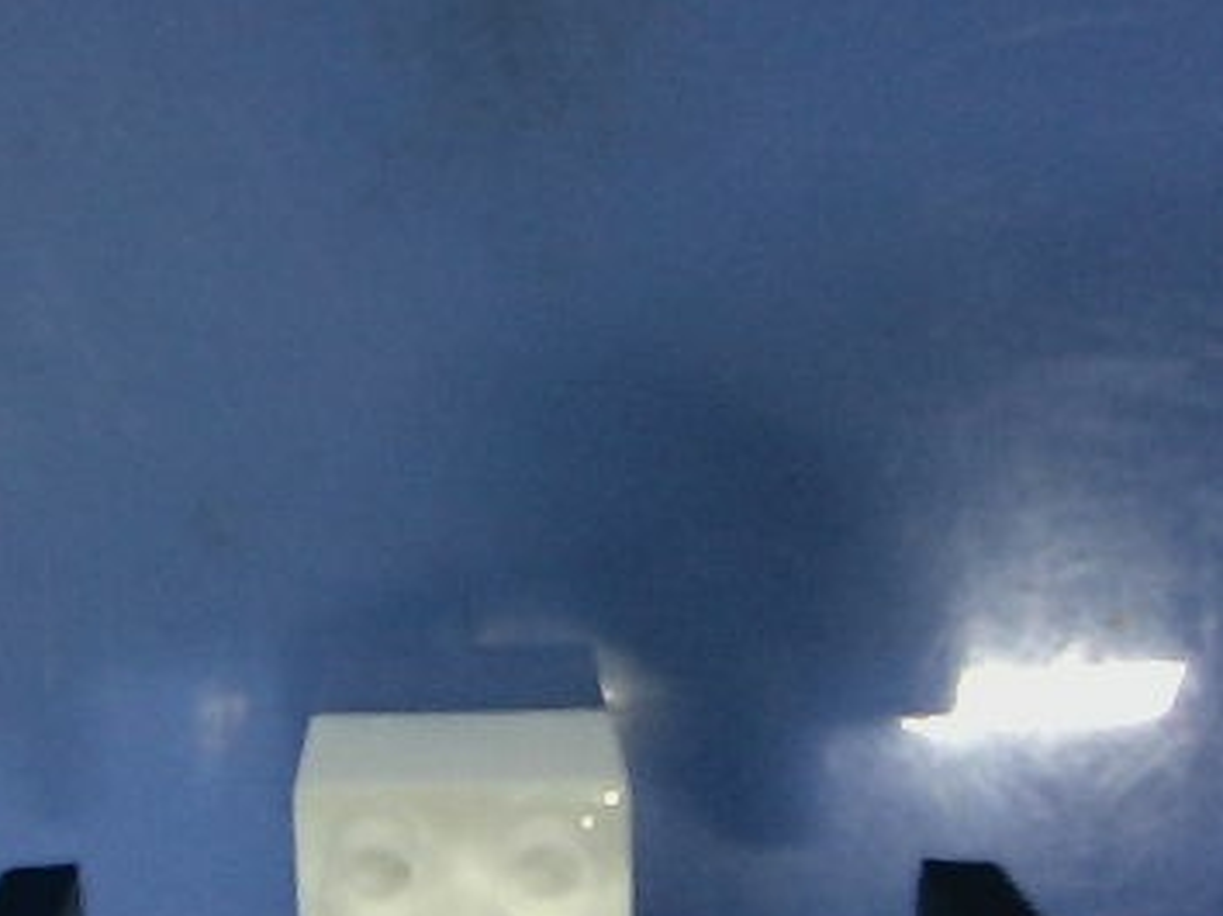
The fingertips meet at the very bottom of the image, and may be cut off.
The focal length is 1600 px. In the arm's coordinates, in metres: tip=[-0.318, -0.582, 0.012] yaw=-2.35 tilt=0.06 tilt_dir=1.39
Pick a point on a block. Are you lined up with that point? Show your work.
Block: pixel (457, 834)
Where the gripper would land: (509, 904)
Error right in the picture ≈ -0.005 m
Error up in the picture ≈ 0.008 m
Picture right, in the arm's axes = (cos(yaw), sin(yaw)) = (cos(-2.35), sin(-2.35)) = (-0.703, -0.711)
Picture up, in the arm's axes = (-sin(yaw), cos(yaw)) = (0.711, -0.703)
Move = error right × picture right + error up × picture up = -0.005 × (-0.703, -0.711) + 0.008 × (0.711, -0.703) = (0.009, -0.002) m
New position = tip + move = (-0.318, -0.582) + (0.009, -0.002) = (-0.309, -0.584) m
Length of the move = √(0.009² + (-0.002)²) = 0.009 m
Lined up (within 0.02 m)? 0.009 < 0.02, so yes
